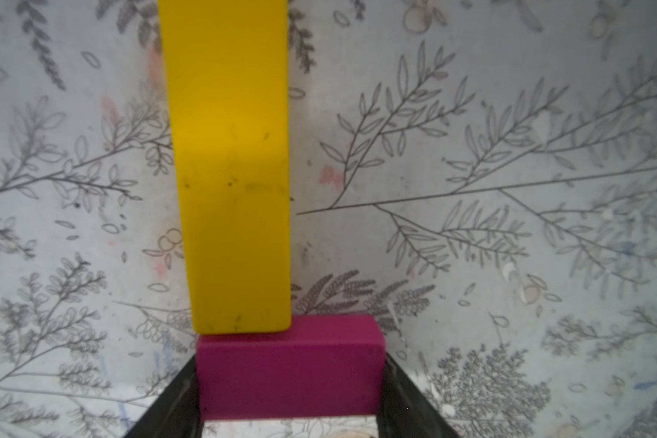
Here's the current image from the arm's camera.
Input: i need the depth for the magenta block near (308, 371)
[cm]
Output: roughly 8.2 cm
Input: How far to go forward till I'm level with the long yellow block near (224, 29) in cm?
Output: roughly 0.9 cm
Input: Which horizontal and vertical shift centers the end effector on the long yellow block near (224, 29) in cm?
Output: left: 1.6 cm, then up: 9.8 cm
